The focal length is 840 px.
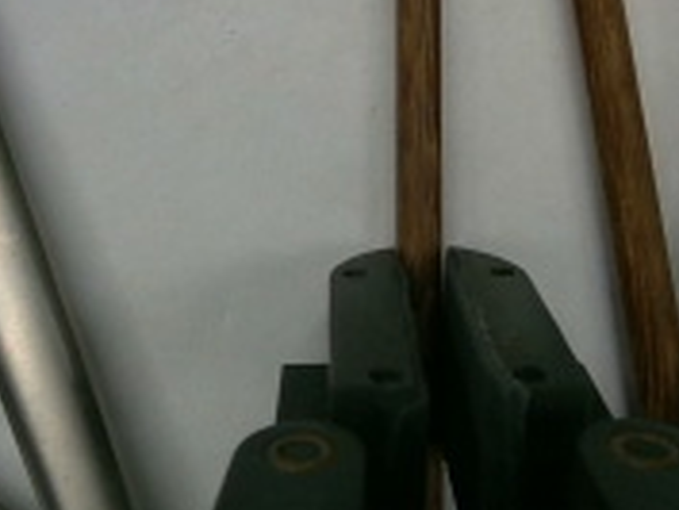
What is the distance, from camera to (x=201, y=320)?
4.32 inches

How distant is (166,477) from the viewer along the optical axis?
11.0cm

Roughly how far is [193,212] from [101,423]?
2.9cm

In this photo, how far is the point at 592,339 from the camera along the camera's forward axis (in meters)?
0.112

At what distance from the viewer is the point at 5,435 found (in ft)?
0.359

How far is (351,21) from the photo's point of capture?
109 millimetres

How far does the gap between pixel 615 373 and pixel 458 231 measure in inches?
1.13

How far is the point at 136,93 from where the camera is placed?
0.108 m

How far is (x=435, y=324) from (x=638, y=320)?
0.031 meters

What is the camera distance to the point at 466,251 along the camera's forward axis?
0.334 feet

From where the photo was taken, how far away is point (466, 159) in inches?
4.33

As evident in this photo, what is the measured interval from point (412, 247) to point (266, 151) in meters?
0.023

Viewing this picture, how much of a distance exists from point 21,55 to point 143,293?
34mm

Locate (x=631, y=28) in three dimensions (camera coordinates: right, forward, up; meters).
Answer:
(0.039, 0.110, 0.030)

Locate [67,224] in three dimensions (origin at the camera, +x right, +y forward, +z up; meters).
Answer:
(-0.035, 0.109, 0.004)

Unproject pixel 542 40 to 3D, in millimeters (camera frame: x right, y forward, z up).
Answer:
(27, 110, 28)

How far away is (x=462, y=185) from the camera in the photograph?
0.362 ft

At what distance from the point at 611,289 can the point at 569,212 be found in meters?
0.012
